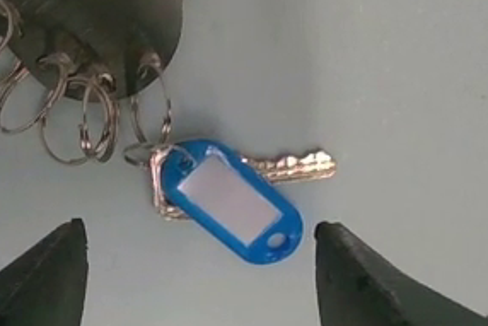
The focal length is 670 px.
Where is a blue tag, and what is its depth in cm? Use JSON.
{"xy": [209, 181], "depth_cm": 19.0}
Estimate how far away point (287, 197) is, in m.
0.197
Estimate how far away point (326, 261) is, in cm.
14.1
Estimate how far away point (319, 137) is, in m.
0.193
